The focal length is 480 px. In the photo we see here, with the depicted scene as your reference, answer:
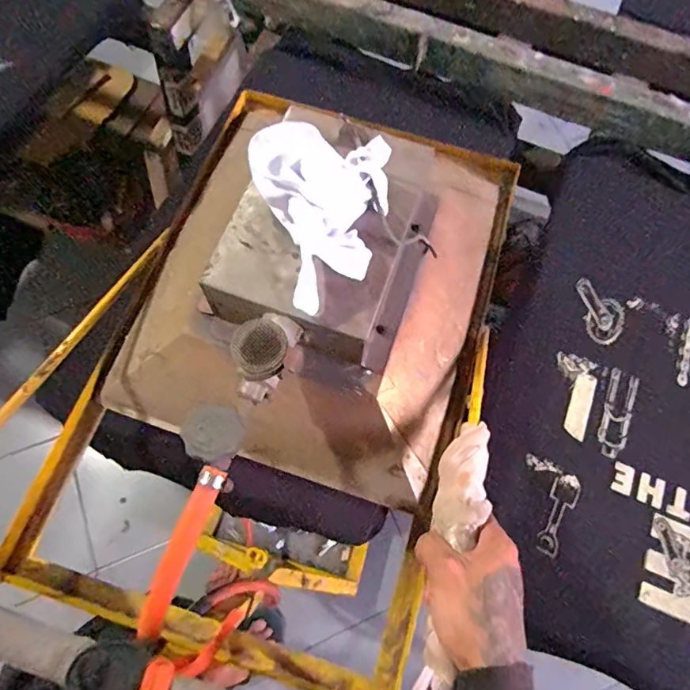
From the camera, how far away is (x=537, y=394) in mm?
563

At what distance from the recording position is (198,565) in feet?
3.789

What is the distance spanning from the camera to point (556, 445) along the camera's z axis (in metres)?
0.546

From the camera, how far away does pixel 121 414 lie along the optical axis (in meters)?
0.487

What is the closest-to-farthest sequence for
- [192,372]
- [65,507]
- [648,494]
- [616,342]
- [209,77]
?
[192,372] < [648,494] < [616,342] < [209,77] < [65,507]

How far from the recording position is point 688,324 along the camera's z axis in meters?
0.592

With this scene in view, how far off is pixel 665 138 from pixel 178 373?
0.719m

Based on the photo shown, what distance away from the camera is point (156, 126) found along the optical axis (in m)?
0.960

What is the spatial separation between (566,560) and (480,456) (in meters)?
0.203

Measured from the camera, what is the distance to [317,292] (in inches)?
15.36

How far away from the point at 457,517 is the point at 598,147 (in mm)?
609

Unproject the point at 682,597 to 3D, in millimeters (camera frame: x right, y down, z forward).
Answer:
(349, 261, 494)

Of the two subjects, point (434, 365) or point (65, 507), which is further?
point (65, 507)

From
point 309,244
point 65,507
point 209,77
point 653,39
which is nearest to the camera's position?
point 309,244

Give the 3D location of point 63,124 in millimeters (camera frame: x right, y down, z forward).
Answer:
(-512, -401, 869)

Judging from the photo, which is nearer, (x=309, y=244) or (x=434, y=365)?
(x=309, y=244)

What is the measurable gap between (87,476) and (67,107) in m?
0.860

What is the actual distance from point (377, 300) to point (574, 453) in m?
0.321

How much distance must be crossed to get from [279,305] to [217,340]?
0.369 feet

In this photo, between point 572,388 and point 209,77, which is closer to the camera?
point 572,388

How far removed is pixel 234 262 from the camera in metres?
0.402

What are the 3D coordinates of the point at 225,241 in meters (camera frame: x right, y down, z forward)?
(-0.102, -0.088, 0.406)

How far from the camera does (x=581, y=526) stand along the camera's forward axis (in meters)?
0.520
